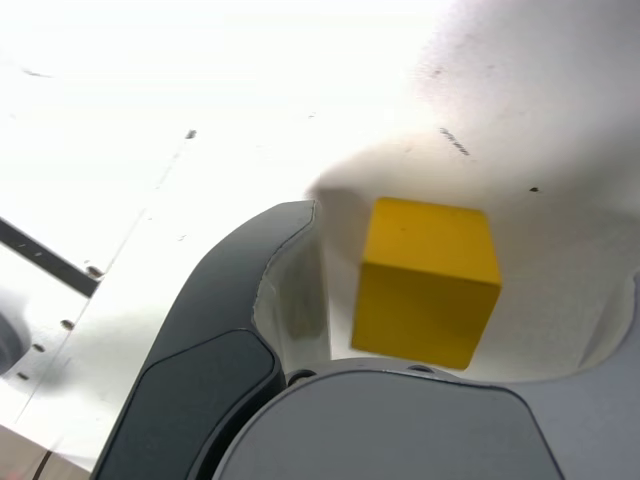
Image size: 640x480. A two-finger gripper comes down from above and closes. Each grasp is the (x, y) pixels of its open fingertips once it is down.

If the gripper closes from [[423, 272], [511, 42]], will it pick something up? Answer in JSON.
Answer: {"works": false, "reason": "finger_hits_object"}

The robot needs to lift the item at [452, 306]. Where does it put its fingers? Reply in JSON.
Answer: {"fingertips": [[338, 247], [507, 273]]}

